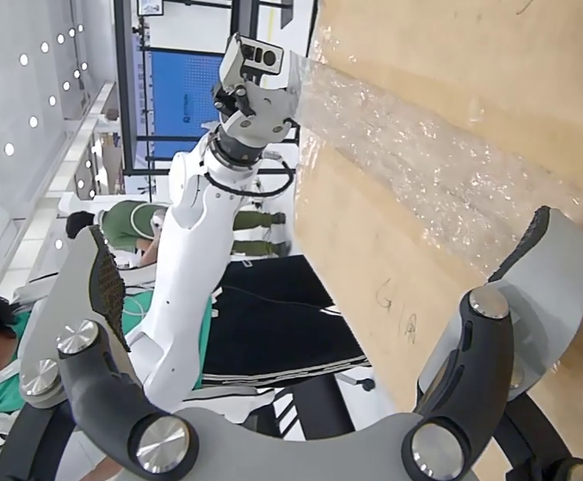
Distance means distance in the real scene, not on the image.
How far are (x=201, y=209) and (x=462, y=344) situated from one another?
424mm

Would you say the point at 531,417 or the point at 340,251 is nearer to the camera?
the point at 531,417

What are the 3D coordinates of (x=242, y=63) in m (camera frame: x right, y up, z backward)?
(-0.064, 0.208, -0.425)

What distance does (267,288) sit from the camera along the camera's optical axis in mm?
1028

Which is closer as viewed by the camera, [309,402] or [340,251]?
[340,251]

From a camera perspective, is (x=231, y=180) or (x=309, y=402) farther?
(x=309, y=402)

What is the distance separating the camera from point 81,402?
7.2 cm

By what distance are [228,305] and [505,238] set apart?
88.2 centimetres

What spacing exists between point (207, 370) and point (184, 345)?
0.361 metres

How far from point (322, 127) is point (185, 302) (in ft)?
1.190

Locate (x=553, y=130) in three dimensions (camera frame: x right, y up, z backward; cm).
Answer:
(7.5, 3.1, -9.8)

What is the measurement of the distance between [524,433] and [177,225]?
47.3 cm

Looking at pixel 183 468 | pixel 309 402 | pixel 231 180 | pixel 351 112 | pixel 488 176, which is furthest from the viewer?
pixel 309 402

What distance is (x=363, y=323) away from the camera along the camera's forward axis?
230mm

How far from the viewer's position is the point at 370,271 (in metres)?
0.216

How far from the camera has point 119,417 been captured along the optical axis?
0.225ft

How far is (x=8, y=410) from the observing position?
856mm

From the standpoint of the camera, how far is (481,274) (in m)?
0.134

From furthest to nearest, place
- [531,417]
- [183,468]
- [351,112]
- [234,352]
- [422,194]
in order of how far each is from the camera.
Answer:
1. [234,352]
2. [351,112]
3. [422,194]
4. [531,417]
5. [183,468]

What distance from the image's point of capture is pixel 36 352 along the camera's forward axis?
8.6 cm

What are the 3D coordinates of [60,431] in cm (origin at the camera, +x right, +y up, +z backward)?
(-4.7, -3.8, -8.1)

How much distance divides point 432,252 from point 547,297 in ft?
0.279

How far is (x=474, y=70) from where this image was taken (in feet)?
0.401
